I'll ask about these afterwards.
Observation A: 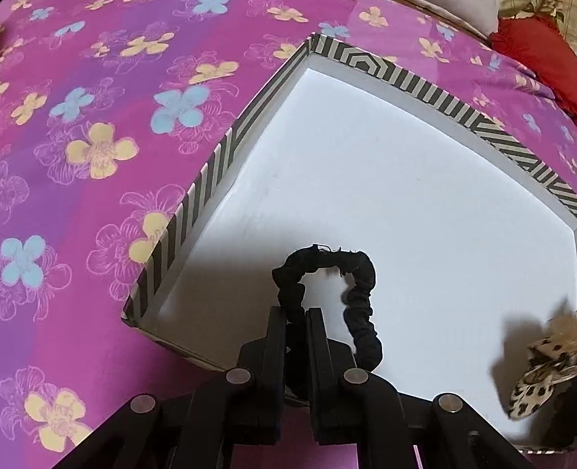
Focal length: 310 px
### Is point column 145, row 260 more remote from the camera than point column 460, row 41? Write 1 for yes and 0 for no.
0

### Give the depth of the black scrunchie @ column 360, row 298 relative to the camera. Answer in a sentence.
Measured from the camera, the black scrunchie @ column 360, row 298 is 14.7 cm away.

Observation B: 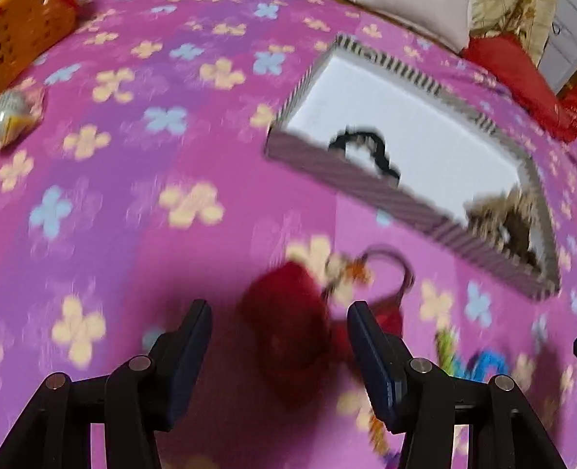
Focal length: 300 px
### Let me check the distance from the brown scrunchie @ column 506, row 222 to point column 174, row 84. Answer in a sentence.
Taking depth into account, the brown scrunchie @ column 506, row 222 and point column 174, row 84 are 35.6 cm apart.

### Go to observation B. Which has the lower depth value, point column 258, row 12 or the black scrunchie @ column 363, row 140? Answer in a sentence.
Of point column 258, row 12 and the black scrunchie @ column 363, row 140, nearest the camera position is the black scrunchie @ column 363, row 140.

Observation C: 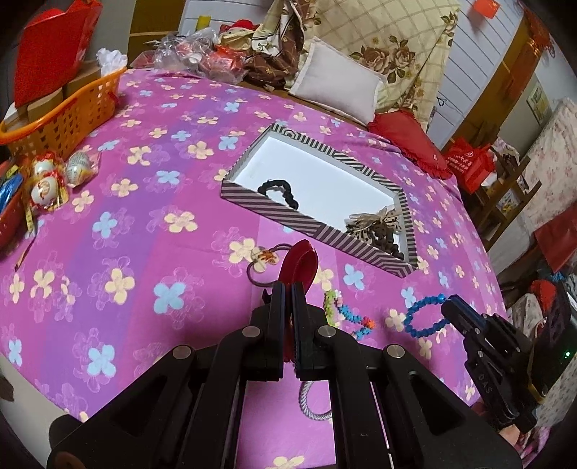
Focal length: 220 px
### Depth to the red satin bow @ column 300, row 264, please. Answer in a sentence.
The red satin bow @ column 300, row 264 is at a depth of 14.1 cm.

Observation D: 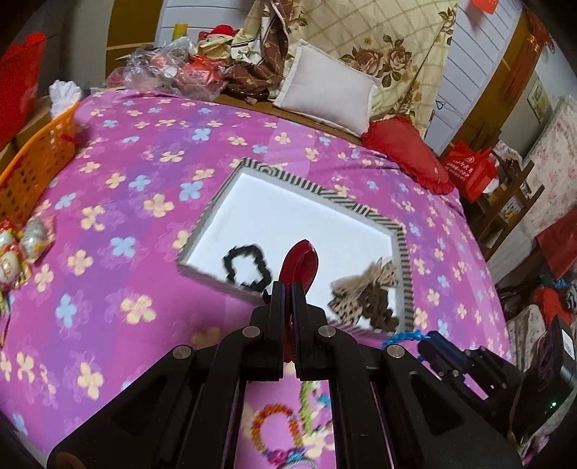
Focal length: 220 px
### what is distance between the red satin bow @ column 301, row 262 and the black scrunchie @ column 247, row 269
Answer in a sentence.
Going straight from the red satin bow @ column 301, row 262 to the black scrunchie @ column 247, row 269 covers 15.7 cm.

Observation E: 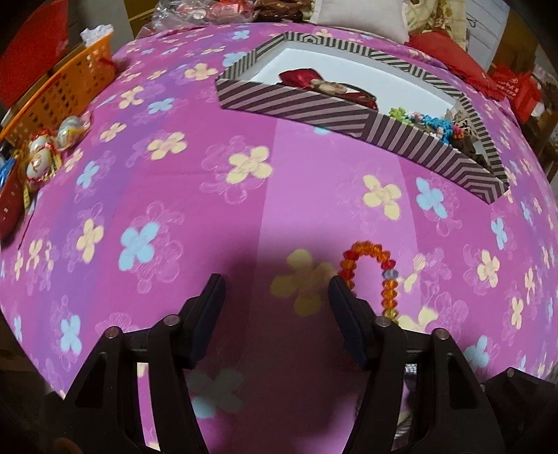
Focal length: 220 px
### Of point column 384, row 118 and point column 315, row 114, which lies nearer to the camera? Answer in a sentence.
In the comparison between point column 384, row 118 and point column 315, row 114, the closer to the camera is point column 384, row 118.

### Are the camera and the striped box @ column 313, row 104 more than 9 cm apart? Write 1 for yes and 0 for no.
1

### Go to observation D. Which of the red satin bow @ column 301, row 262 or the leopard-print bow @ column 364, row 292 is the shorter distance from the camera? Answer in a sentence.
In the depth comparison of the red satin bow @ column 301, row 262 and the leopard-print bow @ column 364, row 292, the closer one is the red satin bow.

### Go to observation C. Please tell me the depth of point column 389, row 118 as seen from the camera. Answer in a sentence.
Relative to the camera, point column 389, row 118 sits at a depth of 83.3 cm.

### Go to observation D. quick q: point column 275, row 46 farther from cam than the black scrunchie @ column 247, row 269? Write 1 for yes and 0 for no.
1

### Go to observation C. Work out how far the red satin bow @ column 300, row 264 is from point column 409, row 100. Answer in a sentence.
In the real scene, the red satin bow @ column 300, row 264 and point column 409, row 100 are separated by 120.6 cm, point to point.

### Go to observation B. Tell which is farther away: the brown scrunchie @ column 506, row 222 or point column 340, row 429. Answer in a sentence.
Comparing point column 340, row 429 and the brown scrunchie @ column 506, row 222, the more distant object is the brown scrunchie @ column 506, row 222.

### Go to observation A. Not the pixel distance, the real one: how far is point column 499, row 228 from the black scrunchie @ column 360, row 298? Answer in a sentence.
A straight line from point column 499, row 228 to the black scrunchie @ column 360, row 298 would be 14.2 cm long.

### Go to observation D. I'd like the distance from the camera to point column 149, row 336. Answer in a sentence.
The distance between the lens and point column 149, row 336 is 19.5 cm.

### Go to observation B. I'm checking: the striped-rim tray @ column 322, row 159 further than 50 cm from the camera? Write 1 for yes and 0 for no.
0

